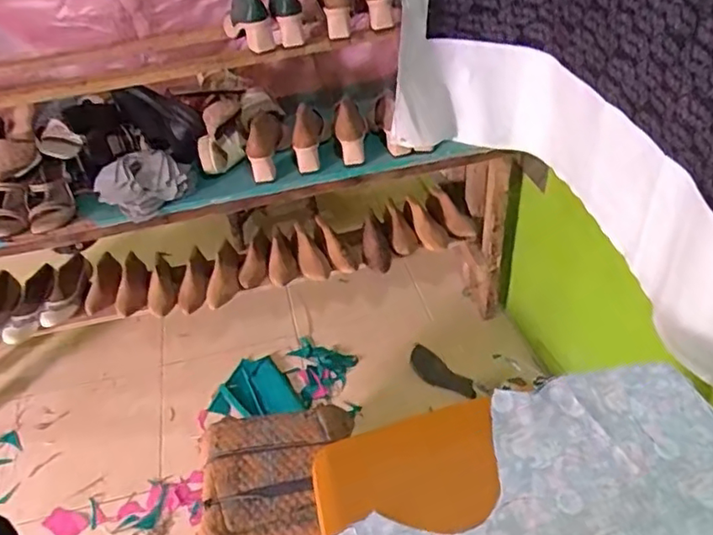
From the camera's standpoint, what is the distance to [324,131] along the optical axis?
140.0cm

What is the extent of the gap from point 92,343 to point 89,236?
2.326ft

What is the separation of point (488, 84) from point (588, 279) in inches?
23.70

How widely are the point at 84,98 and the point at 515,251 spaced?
114.6 centimetres

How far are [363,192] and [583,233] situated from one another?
3.089 ft

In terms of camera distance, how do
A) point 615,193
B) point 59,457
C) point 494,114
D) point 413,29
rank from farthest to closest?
point 59,457, point 494,114, point 413,29, point 615,193

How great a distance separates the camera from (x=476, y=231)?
1806 mm

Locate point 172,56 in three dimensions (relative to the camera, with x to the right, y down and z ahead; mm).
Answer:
(-459, -526, 1513)

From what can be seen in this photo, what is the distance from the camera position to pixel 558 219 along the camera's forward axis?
155.5 centimetres

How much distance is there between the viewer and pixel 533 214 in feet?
5.15

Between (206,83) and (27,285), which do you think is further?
(27,285)

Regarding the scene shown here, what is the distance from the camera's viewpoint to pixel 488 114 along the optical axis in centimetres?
144.2

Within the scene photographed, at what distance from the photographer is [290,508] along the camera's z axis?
113.3cm

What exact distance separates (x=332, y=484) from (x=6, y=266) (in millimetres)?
1492

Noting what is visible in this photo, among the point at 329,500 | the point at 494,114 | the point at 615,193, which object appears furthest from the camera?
the point at 494,114

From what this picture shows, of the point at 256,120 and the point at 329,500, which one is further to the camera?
the point at 256,120

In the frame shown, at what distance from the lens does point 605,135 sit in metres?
1.12

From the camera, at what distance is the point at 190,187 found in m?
1.34

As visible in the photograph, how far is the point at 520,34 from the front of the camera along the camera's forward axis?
4.267 ft

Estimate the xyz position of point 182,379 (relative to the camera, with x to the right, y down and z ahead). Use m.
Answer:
(-0.516, 0.332, 1.792)

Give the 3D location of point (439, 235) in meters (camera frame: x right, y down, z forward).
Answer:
(0.242, -0.092, 1.766)

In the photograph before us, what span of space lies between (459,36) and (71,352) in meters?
1.48

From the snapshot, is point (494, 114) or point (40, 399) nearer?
point (494, 114)
